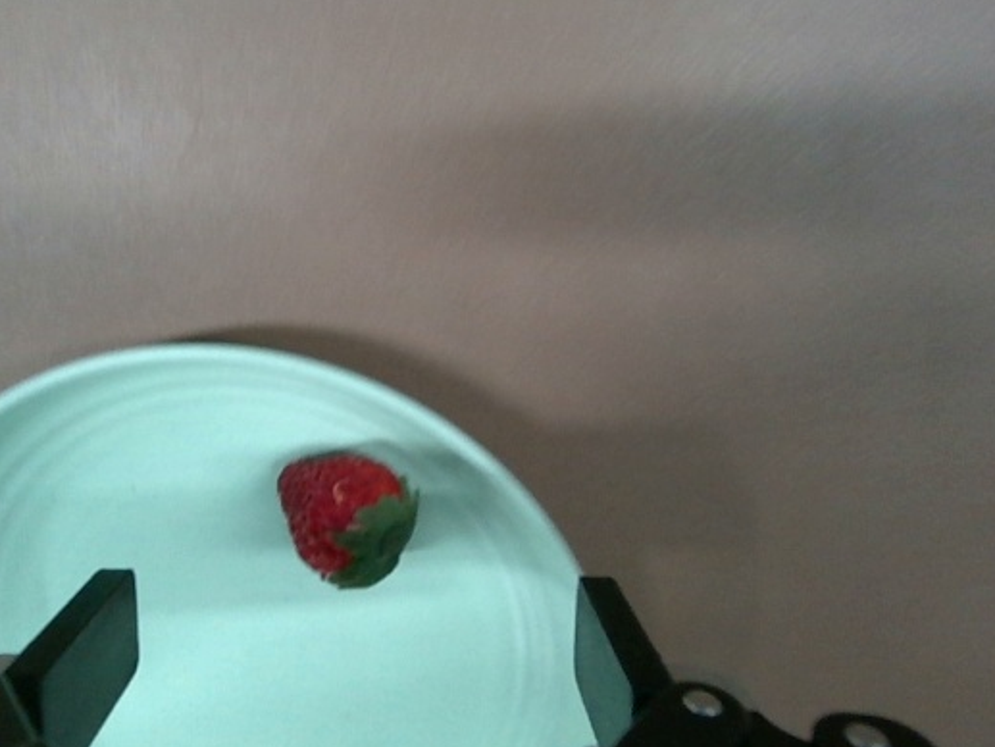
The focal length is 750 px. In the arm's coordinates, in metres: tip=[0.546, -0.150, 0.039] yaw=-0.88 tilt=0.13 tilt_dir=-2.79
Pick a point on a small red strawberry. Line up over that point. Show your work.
Small red strawberry: at (349, 509)
Where the gripper would land: (365, 576)
Offset right in the image: about -0.003 m
Offset up in the image: about 0.017 m
Image right, in the arm's axes = (cos(yaw), sin(yaw)) = (cos(-0.88), sin(-0.88)) = (0.637, -0.771)
Image up, in the arm's axes = (-sin(yaw), cos(yaw)) = (0.771, 0.637)
Move = offset right * image right + offset up * image up = -0.003 * (0.637, -0.771) + 0.017 * (0.771, 0.637) = (0.011, 0.013) m
Target = tip + move = (0.546, -0.150) + (0.011, 0.013) = (0.557, -0.137) m
Length of the move = sqrt(0.011^2 + 0.013^2) = 0.017 m
Lined up to begin with (within 0.02 m)? 0.017 < 0.02, so yes
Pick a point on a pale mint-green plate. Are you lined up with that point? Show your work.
Pale mint-green plate: at (135, 461)
Where the gripper would land: (365, 576)
Offset right in the image: about -0.064 m
Offset up in the image: about 0.020 m
Image right, in the arm's axes = (cos(yaw), sin(yaw)) = (cos(-0.88), sin(-0.88)) = (0.637, -0.771)
Image up, in the arm's axes = (-sin(yaw), cos(yaw)) = (0.771, 0.637)
Move = offset right * image right + offset up * image up = -0.064 * (0.637, -0.771) + 0.020 * (0.771, 0.637) = (-0.025, 0.062) m
Target = tip + move = (0.546, -0.150) + (-0.025, 0.062) = (0.521, -0.088) m
Length of the move = sqrt((-0.025)^2 + 0.062^2) = 0.067 m
Lined up (within 0.02 m)? 0.067 >= 0.02, so no
